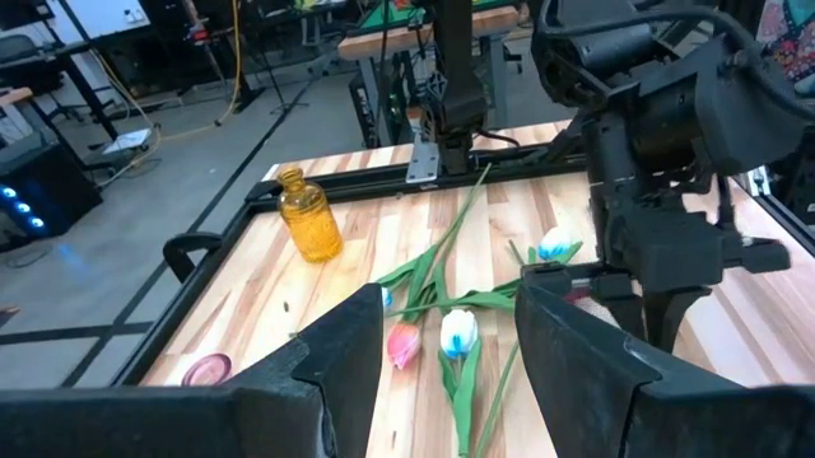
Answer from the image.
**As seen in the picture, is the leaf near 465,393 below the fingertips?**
yes

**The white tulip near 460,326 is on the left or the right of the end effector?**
right

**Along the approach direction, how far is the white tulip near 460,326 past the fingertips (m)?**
0.246

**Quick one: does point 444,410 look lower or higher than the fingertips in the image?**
lower

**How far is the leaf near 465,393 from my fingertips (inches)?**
10.9

